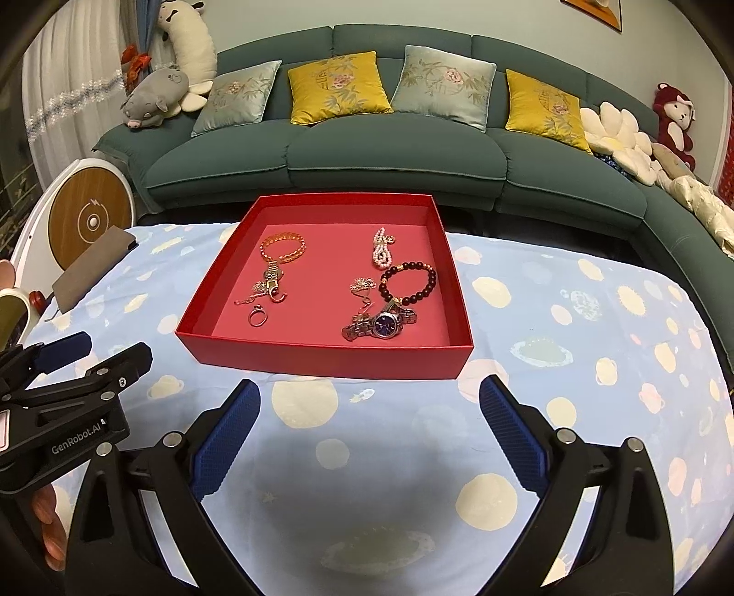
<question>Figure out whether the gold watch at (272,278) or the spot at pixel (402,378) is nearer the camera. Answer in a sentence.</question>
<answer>Comparing how far the spot at pixel (402,378) and the gold watch at (272,278) are from the camera, the nearer is the spot at pixel (402,378).</answer>
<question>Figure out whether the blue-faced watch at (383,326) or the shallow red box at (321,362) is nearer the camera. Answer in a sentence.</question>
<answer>Comparing how far the shallow red box at (321,362) and the blue-faced watch at (383,326) are from the camera, the nearer is the shallow red box.</answer>
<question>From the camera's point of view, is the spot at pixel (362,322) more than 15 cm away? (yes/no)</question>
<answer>Yes</answer>
